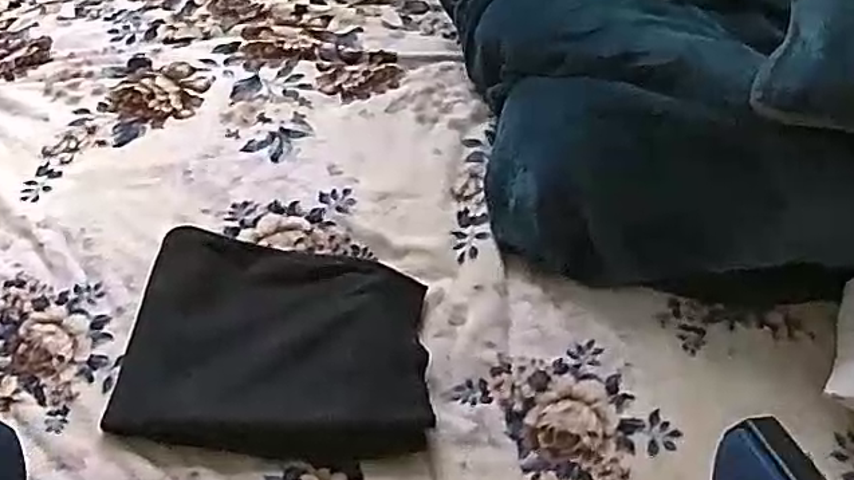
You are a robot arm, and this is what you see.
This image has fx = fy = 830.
- Within the frame, could more equal-width items be lined up side by side to the left of the black fabric near 280,354 than to its right?
A. no
B. yes
- A
- Within the frame, could more equal-width items be lined up side by side to the left of the black fabric near 280,354 than to its right?
A. no
B. yes
- A
